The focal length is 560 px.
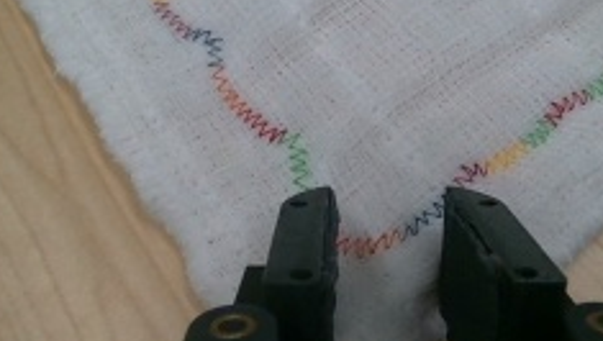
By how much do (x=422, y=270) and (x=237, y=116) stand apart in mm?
49

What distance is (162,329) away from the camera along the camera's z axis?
10.9cm

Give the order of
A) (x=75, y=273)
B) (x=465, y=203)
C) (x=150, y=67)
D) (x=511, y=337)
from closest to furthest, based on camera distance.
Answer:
(x=511, y=337), (x=465, y=203), (x=75, y=273), (x=150, y=67)

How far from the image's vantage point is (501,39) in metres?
0.123

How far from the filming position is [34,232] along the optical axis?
0.390 feet

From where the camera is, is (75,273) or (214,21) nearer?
(75,273)

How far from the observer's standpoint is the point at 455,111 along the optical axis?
0.362 feet

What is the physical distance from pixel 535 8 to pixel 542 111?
30 mm

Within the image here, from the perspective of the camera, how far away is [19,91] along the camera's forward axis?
0.134 metres

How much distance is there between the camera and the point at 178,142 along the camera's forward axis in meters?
0.126

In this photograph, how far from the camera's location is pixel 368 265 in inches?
3.68

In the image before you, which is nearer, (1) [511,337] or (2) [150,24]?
(1) [511,337]

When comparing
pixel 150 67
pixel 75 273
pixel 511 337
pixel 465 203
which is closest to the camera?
pixel 511 337

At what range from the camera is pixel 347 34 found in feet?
0.399

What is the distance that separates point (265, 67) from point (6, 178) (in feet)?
0.201

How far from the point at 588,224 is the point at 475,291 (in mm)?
53

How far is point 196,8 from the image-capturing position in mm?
141

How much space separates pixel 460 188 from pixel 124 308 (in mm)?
69

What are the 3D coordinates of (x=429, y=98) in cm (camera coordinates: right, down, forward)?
(2.6, -1.4, 11.2)

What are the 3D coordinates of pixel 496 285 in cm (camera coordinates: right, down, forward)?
(2.5, 1.5, 7.0)

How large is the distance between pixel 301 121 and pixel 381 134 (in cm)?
1.6

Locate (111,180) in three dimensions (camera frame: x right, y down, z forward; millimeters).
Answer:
(-41, 2, 123)
